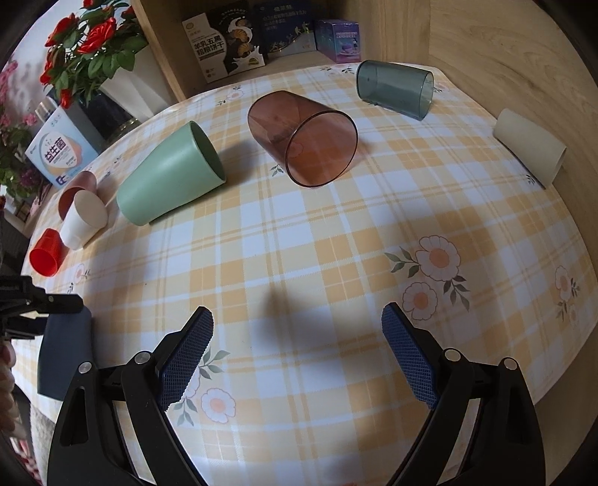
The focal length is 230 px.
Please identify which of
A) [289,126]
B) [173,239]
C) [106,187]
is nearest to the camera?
[289,126]

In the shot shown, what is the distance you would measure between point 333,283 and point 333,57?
0.575m

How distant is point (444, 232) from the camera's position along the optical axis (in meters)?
0.158

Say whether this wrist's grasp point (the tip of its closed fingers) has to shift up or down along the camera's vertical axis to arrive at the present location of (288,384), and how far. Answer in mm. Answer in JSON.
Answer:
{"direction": "down", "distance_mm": 49}

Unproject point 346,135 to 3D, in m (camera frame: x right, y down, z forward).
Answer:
(0.043, -0.095, 0.173)

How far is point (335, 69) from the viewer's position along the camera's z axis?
34.6 cm

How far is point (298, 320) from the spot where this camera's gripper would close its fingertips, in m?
0.022

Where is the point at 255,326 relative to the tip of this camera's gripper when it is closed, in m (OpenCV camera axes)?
(-0.028, 0.016, 0.021)

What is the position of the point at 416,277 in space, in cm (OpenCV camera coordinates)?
(8.6, 2.0, 14.6)

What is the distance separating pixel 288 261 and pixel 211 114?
308 millimetres

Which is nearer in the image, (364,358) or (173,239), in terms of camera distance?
(364,358)

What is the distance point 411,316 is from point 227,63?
68.7cm

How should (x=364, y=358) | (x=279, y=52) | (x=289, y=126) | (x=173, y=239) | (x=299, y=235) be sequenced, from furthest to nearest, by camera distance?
(x=279, y=52), (x=173, y=239), (x=299, y=235), (x=289, y=126), (x=364, y=358)

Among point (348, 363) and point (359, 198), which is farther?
point (359, 198)

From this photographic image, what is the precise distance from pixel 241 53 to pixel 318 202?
1.857ft

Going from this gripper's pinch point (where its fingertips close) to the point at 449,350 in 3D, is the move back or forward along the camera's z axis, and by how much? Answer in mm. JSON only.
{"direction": "back", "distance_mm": 62}

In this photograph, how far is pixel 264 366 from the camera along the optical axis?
0.136 m

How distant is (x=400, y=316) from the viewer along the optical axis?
0.308 feet

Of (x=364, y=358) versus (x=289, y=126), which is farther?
(x=289, y=126)

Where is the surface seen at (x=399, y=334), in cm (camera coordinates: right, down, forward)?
(4.6, 3.8, 9.0)

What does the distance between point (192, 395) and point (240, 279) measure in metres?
0.097

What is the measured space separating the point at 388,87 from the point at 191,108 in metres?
0.343

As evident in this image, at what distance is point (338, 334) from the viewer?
0.139 m

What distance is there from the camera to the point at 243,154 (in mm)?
242

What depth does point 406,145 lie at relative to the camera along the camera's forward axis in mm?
212

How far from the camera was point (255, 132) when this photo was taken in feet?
0.651

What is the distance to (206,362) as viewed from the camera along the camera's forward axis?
14.2 cm
